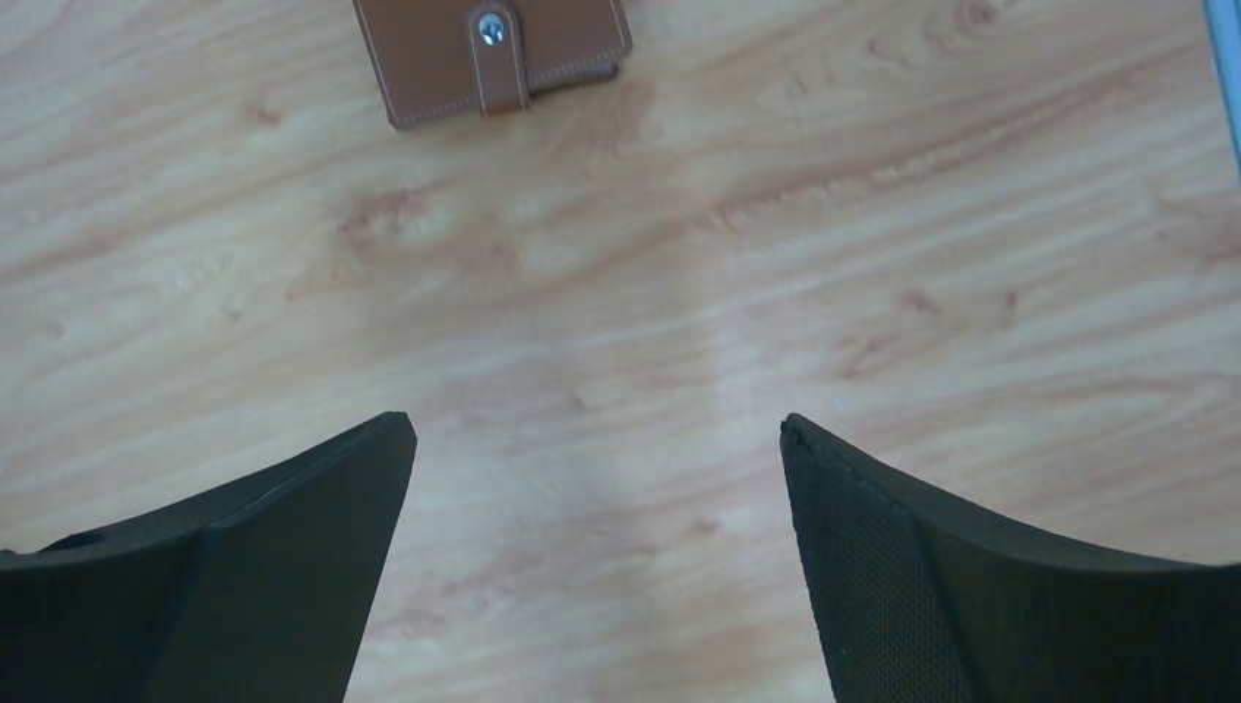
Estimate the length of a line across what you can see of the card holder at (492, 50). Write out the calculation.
Real size ≈ 10.1 cm
Opposite edges: (373, 64), (618, 64)
Apparent size = 618 - 373 = 245 px
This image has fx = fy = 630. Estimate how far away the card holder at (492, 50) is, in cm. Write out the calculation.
Depth = focal length × real size / apparent size = 630 × 10.1 / 245 = 26.0 cm
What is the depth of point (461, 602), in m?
0.309
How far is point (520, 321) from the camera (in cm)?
29.1
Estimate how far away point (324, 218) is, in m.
0.290
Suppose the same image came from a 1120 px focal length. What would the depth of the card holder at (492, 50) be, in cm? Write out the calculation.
Depth = focal length × real size / apparent size = 1120 × 10.1 / 245 = 46.2 cm
